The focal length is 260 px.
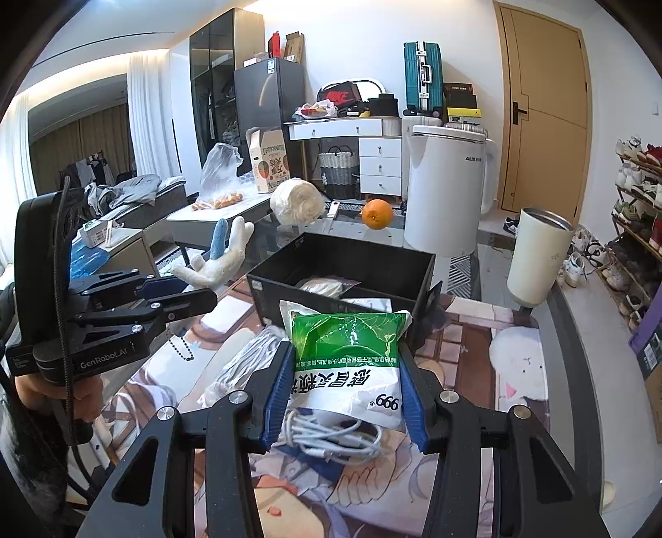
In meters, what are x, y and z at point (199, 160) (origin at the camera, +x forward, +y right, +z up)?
(2.475, -1.774, 1.550)

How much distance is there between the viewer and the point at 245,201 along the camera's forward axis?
1.118 m

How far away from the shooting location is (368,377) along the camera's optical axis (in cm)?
9.9

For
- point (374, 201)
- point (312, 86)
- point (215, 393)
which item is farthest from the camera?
point (312, 86)

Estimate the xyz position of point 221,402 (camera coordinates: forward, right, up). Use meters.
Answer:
(0.071, -0.040, -0.038)

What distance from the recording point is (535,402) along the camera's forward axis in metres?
0.180

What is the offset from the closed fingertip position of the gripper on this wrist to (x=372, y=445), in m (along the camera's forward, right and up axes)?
(0.019, 0.019, -0.072)

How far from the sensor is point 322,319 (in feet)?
0.401

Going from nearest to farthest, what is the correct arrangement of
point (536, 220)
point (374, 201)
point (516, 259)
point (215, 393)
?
1. point (215, 393)
2. point (536, 220)
3. point (516, 259)
4. point (374, 201)

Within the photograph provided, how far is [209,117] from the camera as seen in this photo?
209.6 centimetres

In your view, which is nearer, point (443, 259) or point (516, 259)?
point (516, 259)

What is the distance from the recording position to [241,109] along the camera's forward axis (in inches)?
73.29

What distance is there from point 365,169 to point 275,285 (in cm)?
193.1

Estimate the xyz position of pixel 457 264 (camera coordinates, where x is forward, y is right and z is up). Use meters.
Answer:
(0.403, 0.196, 0.038)

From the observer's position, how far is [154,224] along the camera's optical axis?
140.8cm

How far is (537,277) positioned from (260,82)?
249.6cm

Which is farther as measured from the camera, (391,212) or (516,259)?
(391,212)

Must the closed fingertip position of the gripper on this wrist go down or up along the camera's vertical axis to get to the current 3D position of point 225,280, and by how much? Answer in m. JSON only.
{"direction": "up", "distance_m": 0.041}

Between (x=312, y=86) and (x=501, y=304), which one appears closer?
(x=501, y=304)

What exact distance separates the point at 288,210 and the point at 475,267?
0.394 m

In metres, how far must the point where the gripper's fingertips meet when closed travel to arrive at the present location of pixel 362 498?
0.119

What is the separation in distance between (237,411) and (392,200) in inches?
84.46

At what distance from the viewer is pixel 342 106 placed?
5.956 ft

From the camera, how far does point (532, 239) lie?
0.825ft

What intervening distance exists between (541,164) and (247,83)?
2798 millimetres

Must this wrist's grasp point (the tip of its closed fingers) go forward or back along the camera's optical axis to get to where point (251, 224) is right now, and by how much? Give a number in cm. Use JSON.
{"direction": "forward", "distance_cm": 6.8}

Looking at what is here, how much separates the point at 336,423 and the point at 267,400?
0.357 feet
